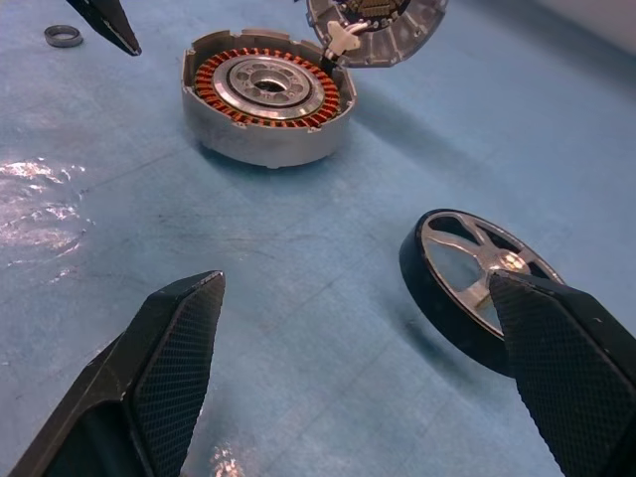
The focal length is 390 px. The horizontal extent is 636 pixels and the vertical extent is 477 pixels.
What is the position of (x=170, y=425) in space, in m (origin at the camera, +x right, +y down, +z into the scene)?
(-0.026, 0.034, 0.070)

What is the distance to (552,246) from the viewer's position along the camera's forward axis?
9.20 inches

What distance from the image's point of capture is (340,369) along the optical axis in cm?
16.1

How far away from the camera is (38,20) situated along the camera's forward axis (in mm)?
260

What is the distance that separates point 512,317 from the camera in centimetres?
9.1

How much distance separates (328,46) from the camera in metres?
0.235

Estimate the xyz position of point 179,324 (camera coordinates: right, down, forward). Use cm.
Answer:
(-2.6, 1.6, 7.5)

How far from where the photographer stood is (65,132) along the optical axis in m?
0.207

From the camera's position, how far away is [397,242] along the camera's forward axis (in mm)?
210

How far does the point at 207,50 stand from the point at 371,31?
0.310 ft

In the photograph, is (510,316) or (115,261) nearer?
(510,316)

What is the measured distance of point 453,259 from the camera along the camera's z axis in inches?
8.25

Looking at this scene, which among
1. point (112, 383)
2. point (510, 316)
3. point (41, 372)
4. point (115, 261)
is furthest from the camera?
point (115, 261)

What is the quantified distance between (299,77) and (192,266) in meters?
0.128

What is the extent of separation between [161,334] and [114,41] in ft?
0.498

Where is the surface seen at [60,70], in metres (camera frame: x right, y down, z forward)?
(-0.154, -0.103, 0.235)

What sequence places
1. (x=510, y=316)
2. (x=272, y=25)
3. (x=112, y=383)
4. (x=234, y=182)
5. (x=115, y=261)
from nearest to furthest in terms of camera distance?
(x=112, y=383), (x=510, y=316), (x=115, y=261), (x=234, y=182), (x=272, y=25)

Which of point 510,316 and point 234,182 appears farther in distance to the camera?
point 234,182

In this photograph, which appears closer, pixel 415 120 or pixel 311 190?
pixel 311 190

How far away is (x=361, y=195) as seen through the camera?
0.739ft

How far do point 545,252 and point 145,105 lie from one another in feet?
0.827

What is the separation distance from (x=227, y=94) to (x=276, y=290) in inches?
4.18

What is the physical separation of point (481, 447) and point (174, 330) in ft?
0.458
